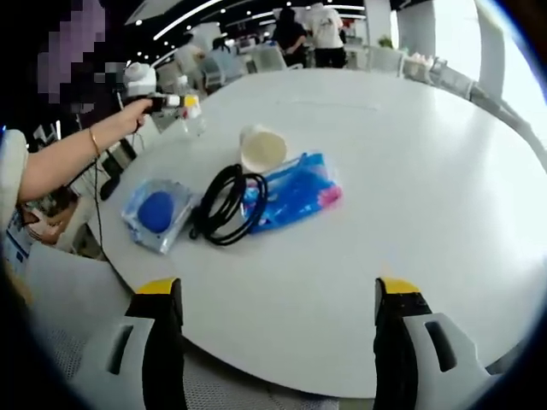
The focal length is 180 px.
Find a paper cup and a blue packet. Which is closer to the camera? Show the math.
Paper cup: at (262, 149), depth ≈ 26.6 cm
Blue packet: at (302, 190), depth ≈ 22.5 cm
Comparison: 22.5 < 26.6
Closer: blue packet
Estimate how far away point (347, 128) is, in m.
0.335
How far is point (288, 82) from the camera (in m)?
0.645
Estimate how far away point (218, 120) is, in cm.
48.0
